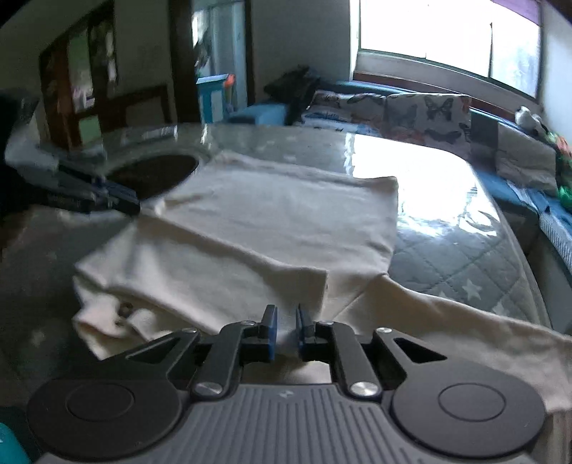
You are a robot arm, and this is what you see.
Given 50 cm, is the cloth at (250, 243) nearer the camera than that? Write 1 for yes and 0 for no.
1
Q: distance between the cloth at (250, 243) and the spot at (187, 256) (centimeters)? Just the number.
5.7
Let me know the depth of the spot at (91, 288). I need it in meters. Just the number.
0.183
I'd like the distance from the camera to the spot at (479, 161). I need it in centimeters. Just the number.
140.3
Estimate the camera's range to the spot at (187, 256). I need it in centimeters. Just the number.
21.9
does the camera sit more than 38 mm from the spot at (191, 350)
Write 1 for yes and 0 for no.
1
